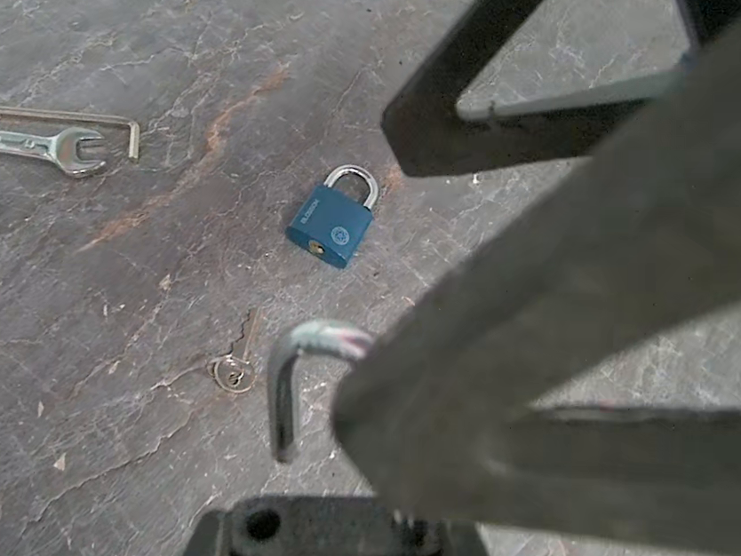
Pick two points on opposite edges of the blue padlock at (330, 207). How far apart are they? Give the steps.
Actual span ≈ 3.6 cm
Edge pixels: (311, 194), (365, 230)
Apparent span = √((365 − 311)² + (230 − 194)²) = 65 px
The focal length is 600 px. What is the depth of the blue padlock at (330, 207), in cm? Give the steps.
Depth = focal length × actual span / apparent span = 600 × 3.6 / 65 = 33.2 cm
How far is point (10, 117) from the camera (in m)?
0.336
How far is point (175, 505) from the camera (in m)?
0.250
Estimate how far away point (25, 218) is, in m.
0.307
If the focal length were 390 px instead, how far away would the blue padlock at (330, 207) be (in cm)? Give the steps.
Depth = focal length × actual span / apparent span = 390 × 3.6 / 65 = 21.6 cm
